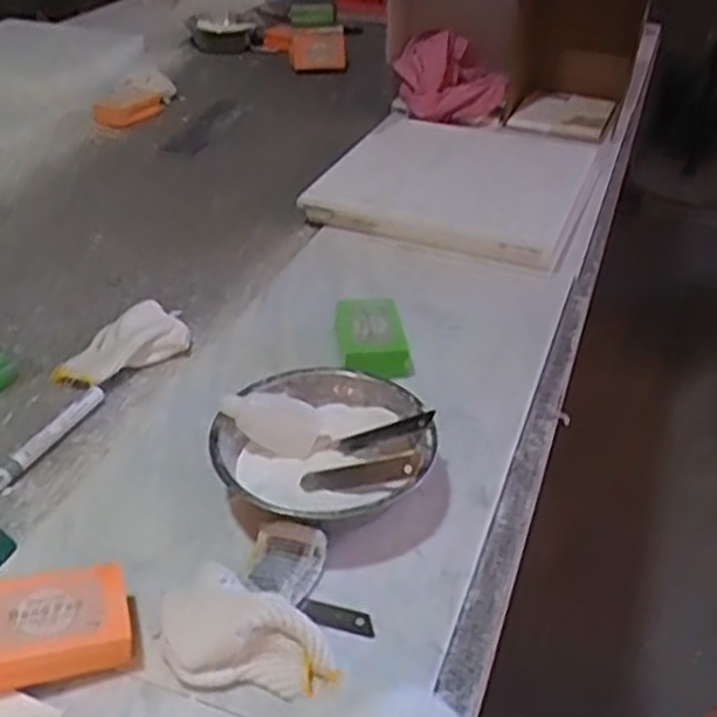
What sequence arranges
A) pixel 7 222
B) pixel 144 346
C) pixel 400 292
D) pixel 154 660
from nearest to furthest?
1. pixel 154 660
2. pixel 144 346
3. pixel 400 292
4. pixel 7 222

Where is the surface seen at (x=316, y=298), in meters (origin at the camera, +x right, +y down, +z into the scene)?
(-0.045, -0.063, 0.878)

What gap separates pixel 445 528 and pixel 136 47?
129.0 centimetres

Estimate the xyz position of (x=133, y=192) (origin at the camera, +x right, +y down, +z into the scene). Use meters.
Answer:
(-0.292, -0.216, 1.080)

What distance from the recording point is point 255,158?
120.8 cm

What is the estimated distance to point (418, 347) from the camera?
79.6cm

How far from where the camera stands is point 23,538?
0.596 m

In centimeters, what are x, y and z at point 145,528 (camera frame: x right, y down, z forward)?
(-15.3, 12.2, 59.7)

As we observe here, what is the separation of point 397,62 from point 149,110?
388mm

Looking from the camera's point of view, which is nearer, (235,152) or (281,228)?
(281,228)

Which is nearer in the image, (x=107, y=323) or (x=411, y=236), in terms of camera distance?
(x=107, y=323)

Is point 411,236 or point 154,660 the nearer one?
point 154,660

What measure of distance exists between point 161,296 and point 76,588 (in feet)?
1.405

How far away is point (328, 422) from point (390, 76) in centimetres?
80.5

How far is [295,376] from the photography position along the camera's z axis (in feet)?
2.194

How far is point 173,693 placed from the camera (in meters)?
0.490

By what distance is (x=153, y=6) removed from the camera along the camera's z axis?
1.731 meters

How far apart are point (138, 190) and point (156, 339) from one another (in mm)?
405

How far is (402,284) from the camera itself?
2.941 ft

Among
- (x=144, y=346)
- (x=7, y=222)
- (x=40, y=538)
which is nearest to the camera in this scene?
(x=40, y=538)

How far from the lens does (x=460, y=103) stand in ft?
3.976

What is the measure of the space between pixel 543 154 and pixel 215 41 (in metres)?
0.747

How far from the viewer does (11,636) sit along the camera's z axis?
475 millimetres
